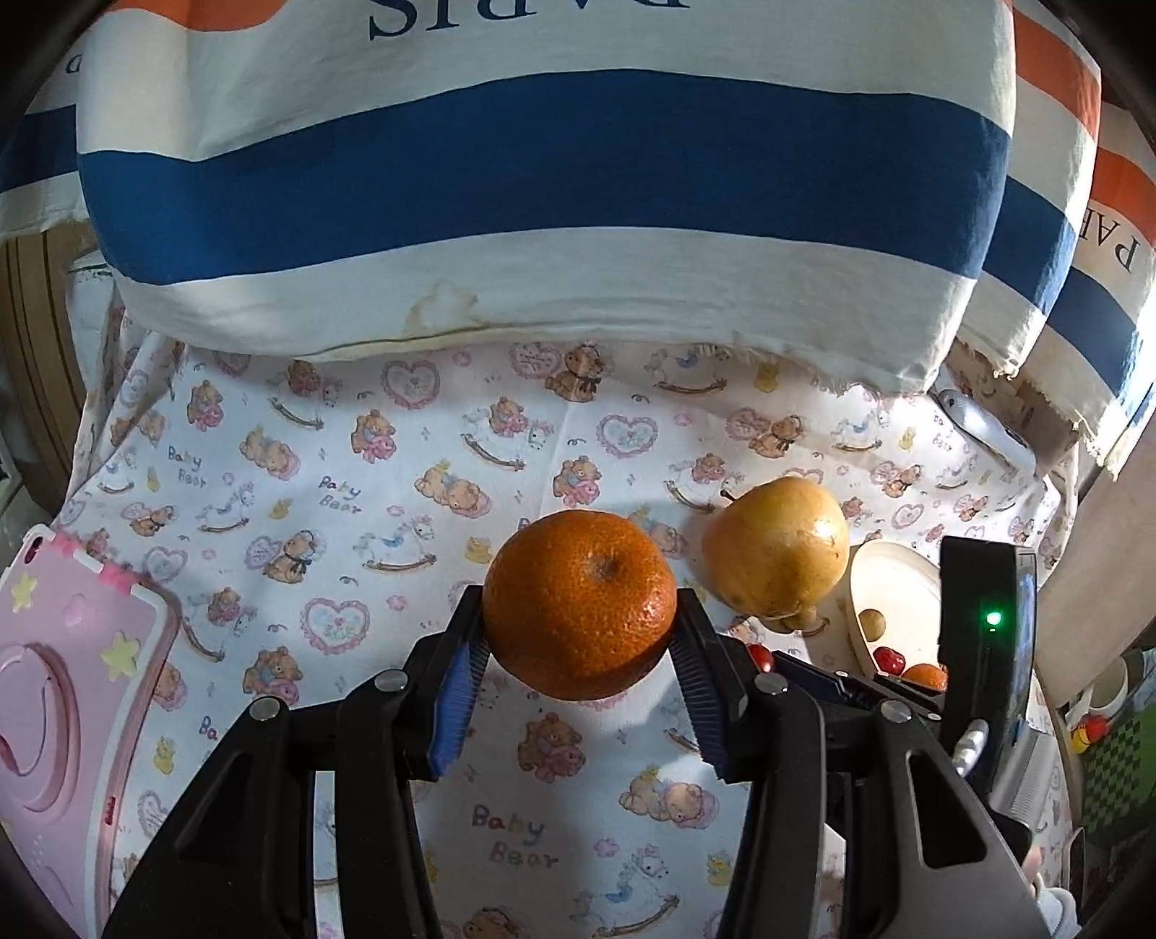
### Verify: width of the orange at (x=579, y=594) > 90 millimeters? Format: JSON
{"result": false}

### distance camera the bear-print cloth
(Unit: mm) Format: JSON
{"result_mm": 231}

